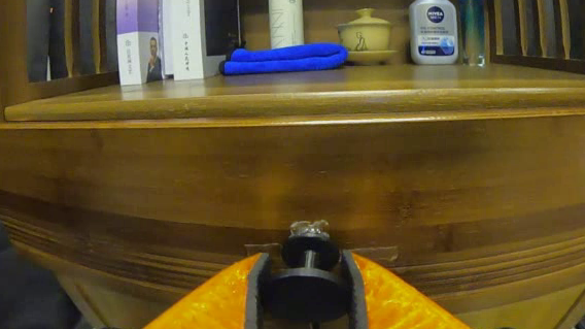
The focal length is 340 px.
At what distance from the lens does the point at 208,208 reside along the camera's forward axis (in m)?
0.17

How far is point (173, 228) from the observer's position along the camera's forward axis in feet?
0.60

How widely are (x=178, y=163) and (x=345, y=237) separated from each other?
0.10 metres

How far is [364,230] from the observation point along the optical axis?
16.5cm

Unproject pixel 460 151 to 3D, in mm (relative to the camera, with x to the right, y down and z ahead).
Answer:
(78, -6, 144)

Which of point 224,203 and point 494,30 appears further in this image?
point 494,30

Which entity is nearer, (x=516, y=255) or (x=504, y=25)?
(x=516, y=255)

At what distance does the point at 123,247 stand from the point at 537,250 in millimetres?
257

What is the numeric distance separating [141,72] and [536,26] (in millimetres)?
467

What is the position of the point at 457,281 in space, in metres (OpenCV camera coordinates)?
(0.094, 0.081, 0.170)

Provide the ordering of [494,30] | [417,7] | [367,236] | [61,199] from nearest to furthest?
[367,236] → [61,199] → [417,7] → [494,30]

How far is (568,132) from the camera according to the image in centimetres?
13.0

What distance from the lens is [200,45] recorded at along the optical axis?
317 millimetres

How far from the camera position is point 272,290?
12.9cm

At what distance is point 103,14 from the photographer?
0.32 meters

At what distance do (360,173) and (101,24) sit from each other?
0.37m

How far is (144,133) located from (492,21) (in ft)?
1.67

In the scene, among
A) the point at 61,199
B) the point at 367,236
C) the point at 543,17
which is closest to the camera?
the point at 367,236

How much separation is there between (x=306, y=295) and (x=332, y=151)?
74mm

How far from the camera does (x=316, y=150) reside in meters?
0.15

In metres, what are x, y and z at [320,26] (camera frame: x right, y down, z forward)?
(0.041, -0.238, 0.470)

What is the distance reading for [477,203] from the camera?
15.2 centimetres

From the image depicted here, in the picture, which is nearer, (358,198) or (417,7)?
(358,198)
